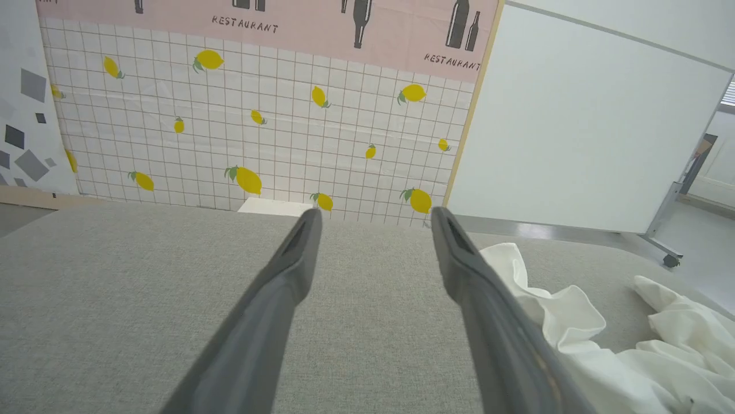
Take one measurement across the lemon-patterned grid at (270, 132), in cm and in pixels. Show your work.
Real size ≈ 125.3 cm
Opposite edges: (57, 105), (454, 156)
Apparent size = √((454 - 57)² + (156 - 105)²) = 400 px
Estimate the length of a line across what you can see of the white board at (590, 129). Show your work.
Real size ≈ 77.8 cm
Opposite edges: (563, 224), (618, 36)
Apparent size = √((618 - 563)² + (224 - 36)²) = 196 px
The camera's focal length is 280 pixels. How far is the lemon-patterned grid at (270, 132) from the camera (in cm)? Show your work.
Distance from the camera = focal length × real size / apparent size = 280 × 125.3 / 400 = 87.7 cm
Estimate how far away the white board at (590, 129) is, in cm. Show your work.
Distance from the camera = focal length × real size / apparent size = 280 × 77.8 / 196 = 111.1 cm
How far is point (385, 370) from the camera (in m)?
0.24
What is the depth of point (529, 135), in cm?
111.4
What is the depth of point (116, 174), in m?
0.93
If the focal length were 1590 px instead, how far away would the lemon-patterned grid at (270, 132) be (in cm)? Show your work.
Distance from the camera = focal length × real size / apparent size = 1590 × 125.3 / 400 = 498.1 cm
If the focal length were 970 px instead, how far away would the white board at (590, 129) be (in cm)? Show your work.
Distance from the camera = focal length × real size / apparent size = 970 × 77.8 / 196 = 385.0 cm
